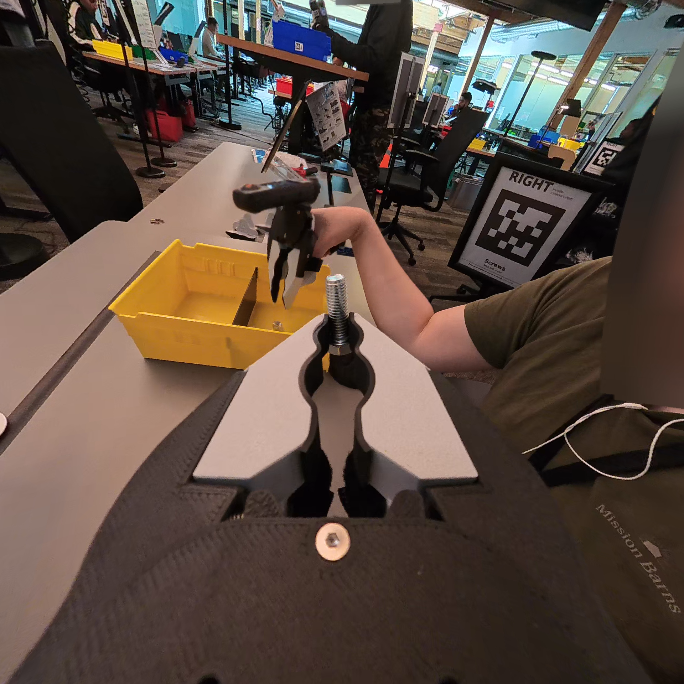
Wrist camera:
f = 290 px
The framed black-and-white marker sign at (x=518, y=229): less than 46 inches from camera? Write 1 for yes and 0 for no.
1
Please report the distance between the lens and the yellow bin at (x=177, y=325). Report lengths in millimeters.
383 millimeters.
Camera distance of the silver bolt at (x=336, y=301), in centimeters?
12.9 centimeters.
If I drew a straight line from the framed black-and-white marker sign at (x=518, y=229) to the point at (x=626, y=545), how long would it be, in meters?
0.710 meters.
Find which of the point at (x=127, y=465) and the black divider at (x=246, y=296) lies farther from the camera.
The black divider at (x=246, y=296).
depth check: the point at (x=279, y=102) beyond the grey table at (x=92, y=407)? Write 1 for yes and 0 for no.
1
